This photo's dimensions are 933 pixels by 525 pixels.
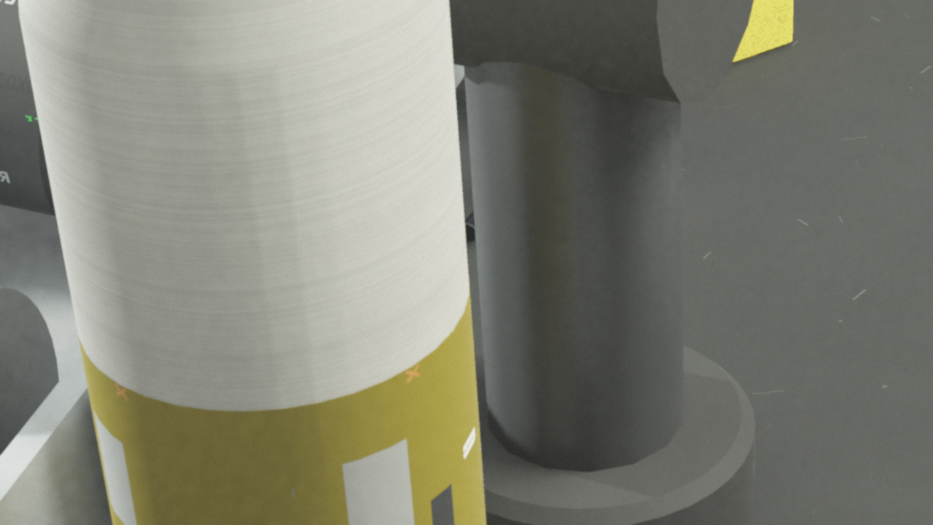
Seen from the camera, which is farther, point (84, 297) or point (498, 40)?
point (498, 40)

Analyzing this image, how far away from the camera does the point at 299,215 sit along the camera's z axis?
0.42 m

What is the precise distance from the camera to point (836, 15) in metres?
0.95

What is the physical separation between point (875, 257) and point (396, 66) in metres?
0.39

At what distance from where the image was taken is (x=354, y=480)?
0.46m

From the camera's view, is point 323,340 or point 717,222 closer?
point 323,340

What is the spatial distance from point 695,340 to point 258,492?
12.05 inches

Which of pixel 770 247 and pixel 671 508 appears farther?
pixel 770 247

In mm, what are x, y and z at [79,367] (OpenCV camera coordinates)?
(-109, 30, 610)

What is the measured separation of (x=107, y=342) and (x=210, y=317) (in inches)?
1.22

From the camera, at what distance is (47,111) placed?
17.07 inches

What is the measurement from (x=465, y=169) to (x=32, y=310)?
9.62 inches

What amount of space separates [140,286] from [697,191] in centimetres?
41.8

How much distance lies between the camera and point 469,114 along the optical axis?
1.916 feet

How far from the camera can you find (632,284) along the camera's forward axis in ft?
1.94

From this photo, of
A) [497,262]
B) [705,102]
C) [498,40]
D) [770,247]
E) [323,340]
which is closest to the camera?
[323,340]

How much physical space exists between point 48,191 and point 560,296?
24.4 cm

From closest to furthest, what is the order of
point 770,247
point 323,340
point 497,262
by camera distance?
point 323,340 < point 497,262 < point 770,247

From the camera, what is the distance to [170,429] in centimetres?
45.5

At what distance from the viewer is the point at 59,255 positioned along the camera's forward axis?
0.81 m

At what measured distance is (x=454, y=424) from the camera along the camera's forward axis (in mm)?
478

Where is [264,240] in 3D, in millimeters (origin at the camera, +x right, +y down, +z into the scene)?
(-40, -4, 425)

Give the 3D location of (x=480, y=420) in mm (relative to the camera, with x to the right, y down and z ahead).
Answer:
(4, 47, 644)
